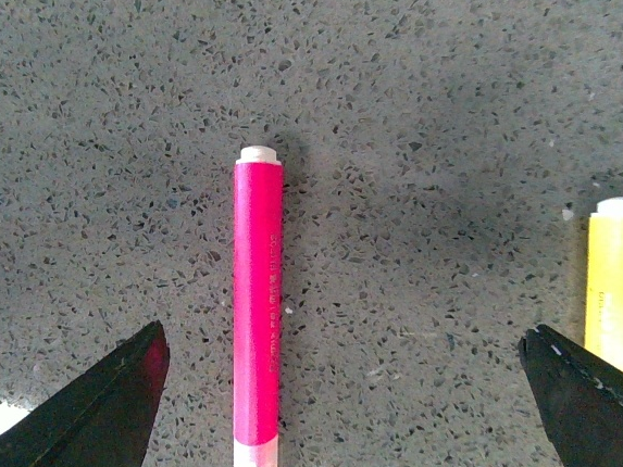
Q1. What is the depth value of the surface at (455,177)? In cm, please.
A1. 14.7 cm

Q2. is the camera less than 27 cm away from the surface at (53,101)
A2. yes

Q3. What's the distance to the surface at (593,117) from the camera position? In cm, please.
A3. 14.3 cm

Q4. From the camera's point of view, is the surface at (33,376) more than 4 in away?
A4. yes

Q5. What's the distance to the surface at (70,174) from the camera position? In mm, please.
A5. 160 mm

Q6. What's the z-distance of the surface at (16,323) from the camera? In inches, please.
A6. 6.4 in

